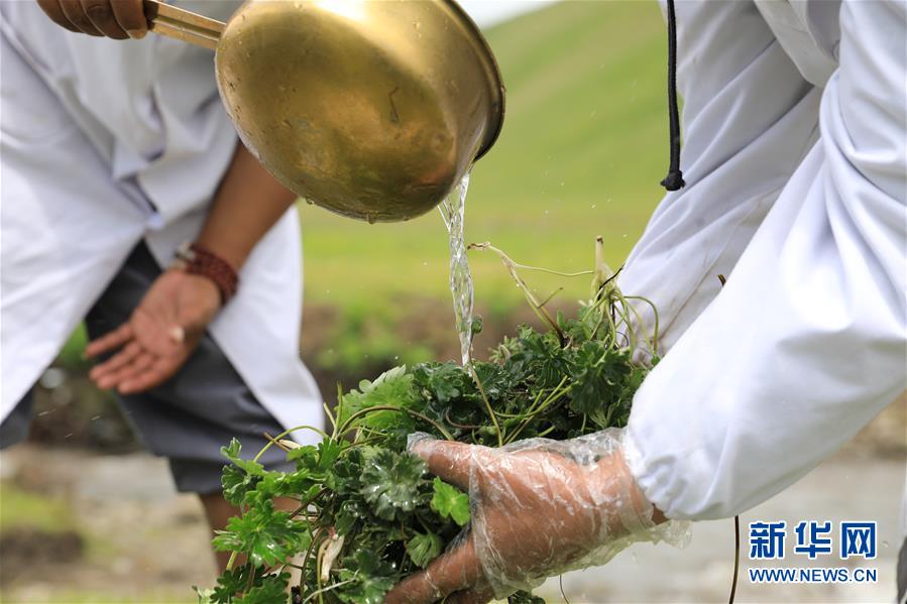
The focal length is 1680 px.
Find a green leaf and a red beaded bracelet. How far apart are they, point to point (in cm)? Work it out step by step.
Green leaf: pixel (262, 535), depth ≈ 129.0 cm
Red beaded bracelet: pixel (209, 268), depth ≈ 188.3 cm
Offset in the image plane ≈ 25.1 cm
Depth offset = 188.3 - 129.0 = 59.3 cm
Total distance = √(offset in the image plane² + depth offset²) = √(25.1² + 59.3²) = 64.4 cm
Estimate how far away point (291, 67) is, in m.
1.274
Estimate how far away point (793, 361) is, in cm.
121.6
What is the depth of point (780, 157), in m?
1.504
